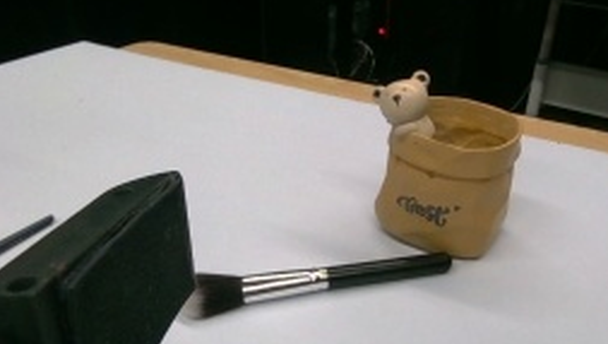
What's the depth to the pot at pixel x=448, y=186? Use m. 0.283 m
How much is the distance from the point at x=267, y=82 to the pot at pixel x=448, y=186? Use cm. 34.5 cm
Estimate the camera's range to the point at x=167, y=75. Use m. 0.611 m
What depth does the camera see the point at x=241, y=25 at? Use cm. 159.9 cm
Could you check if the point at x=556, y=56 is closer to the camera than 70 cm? no
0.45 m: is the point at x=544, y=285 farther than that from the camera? no
